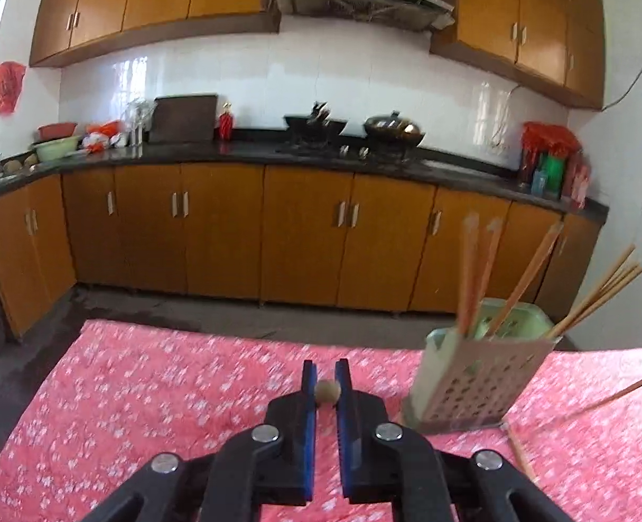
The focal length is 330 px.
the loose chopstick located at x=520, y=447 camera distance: 11.5 inches
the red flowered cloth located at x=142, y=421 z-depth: 11.2 inches
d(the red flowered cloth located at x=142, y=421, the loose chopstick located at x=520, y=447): 17.5 inches
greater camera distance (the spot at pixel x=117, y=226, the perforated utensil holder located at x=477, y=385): the spot at pixel x=117, y=226
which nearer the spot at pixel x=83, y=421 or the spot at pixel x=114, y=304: the spot at pixel x=83, y=421
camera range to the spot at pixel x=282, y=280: 62.7 inches
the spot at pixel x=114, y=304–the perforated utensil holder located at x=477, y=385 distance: 71.3 inches
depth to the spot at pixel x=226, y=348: 16.5 inches
